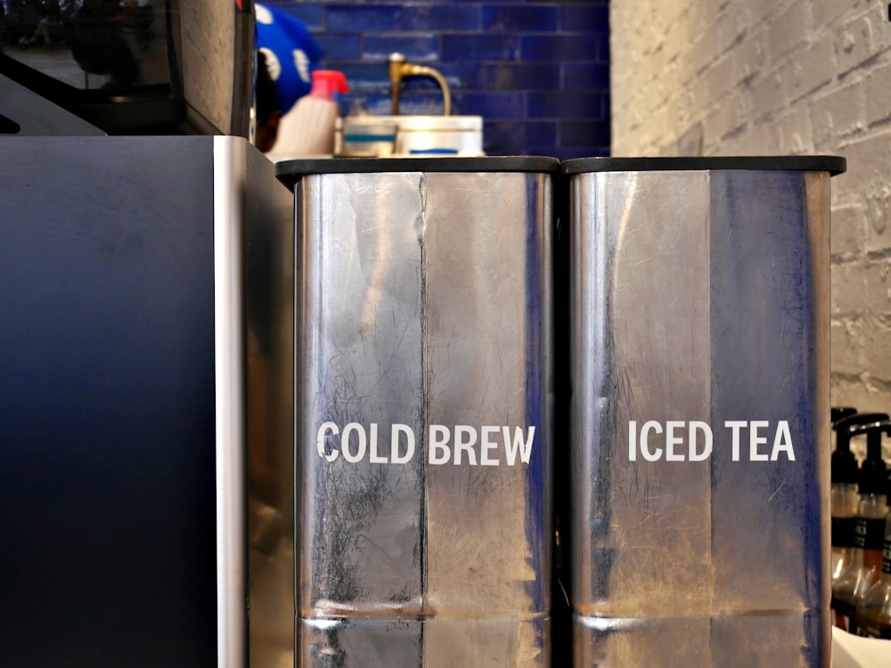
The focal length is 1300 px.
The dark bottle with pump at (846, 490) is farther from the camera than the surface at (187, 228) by one foot.
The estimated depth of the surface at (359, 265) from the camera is four feet.
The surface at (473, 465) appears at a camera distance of four feet.
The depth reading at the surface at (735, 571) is four feet.
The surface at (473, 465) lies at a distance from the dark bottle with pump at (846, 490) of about two feet.
